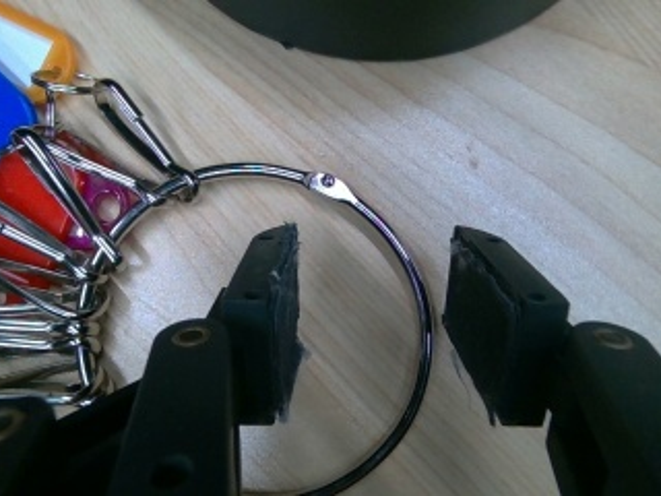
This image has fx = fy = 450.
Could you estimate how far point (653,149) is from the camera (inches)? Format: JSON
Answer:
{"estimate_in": 4.7}
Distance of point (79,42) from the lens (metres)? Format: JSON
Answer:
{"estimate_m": 0.124}
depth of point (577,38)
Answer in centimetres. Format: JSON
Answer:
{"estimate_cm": 12.3}
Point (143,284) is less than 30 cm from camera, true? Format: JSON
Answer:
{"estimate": true}
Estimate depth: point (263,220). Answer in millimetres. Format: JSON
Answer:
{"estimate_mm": 119}
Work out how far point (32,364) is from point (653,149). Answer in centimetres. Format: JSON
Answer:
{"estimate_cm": 17.4}
